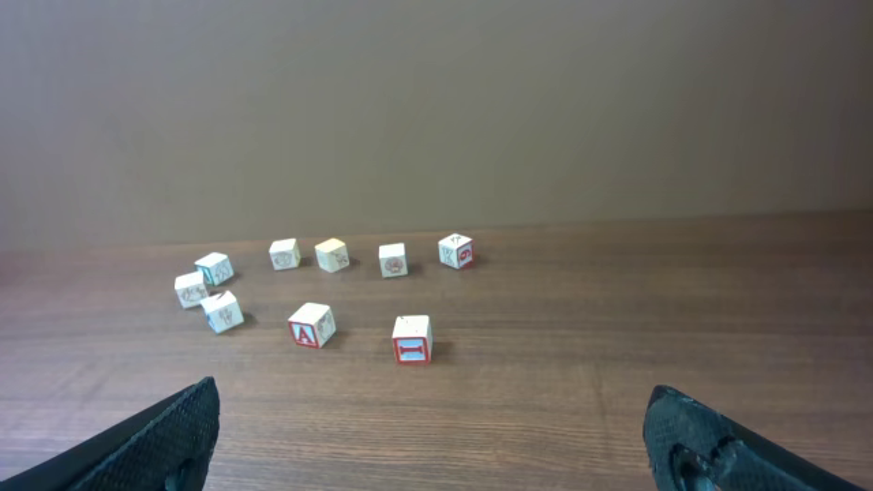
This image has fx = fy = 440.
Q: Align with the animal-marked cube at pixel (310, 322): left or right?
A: Left, judging by the image.
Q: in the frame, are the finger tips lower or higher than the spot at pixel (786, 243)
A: The finger tips are lower in the frame.
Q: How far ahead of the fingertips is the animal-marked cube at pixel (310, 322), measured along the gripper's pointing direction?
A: Around 26.8 centimeters forward.
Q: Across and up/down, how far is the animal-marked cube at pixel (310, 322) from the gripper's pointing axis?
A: It's 11.4 centimeters left and 16.3 centimeters down in the gripper's frame.
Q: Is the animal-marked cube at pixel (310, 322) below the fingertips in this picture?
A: No.
